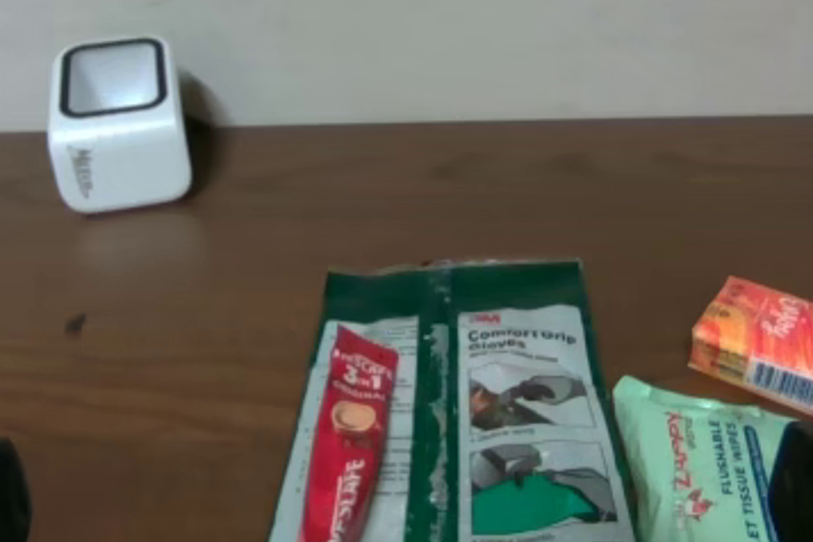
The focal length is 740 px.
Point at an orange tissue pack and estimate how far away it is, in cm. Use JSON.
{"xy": [779, 345], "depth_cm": 32.5}
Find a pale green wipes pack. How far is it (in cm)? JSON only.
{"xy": [702, 442], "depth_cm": 27.2}
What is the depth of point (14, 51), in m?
0.611
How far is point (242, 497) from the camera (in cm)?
30.1
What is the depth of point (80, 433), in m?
0.335
